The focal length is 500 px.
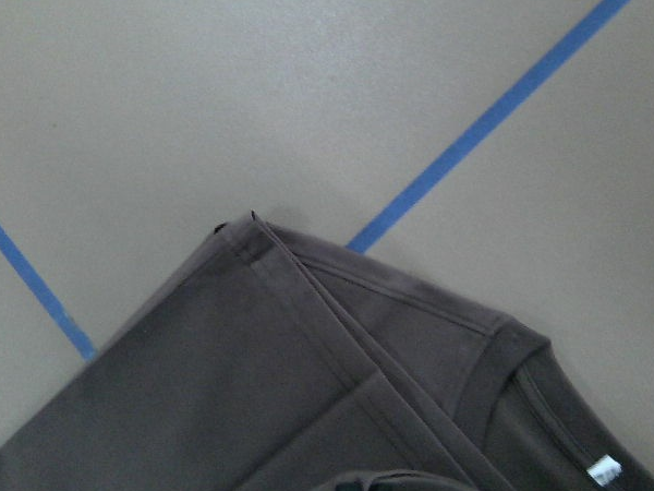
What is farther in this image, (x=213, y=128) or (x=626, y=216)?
(x=213, y=128)

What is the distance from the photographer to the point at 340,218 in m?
0.272

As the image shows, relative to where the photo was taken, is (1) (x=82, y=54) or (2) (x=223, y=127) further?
(1) (x=82, y=54)

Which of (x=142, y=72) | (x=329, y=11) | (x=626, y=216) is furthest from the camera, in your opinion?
(x=142, y=72)

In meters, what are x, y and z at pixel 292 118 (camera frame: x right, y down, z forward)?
(-0.019, -0.071, 0.281)

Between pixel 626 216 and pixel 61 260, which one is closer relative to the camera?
pixel 626 216

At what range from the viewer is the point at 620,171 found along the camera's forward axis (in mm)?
251

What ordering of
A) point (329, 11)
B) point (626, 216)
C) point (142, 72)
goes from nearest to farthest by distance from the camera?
point (626, 216) → point (329, 11) → point (142, 72)

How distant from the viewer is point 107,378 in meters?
0.290

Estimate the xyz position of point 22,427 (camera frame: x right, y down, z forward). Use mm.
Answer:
(-181, 108, 297)

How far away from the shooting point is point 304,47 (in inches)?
11.13

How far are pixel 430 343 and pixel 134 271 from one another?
17.2 centimetres

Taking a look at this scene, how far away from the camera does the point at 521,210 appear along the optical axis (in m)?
0.257

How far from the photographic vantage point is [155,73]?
0.301 m

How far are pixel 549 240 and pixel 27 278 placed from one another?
300 mm

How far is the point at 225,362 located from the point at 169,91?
16.2 cm

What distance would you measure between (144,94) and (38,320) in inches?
5.92

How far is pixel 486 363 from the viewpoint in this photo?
0.256m

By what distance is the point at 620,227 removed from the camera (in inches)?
9.82

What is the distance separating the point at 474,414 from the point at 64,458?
0.761 ft

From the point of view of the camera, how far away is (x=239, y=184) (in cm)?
28.5

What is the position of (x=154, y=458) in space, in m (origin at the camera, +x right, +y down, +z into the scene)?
(-0.096, 0.119, 0.280)

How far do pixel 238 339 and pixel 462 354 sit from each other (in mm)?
120
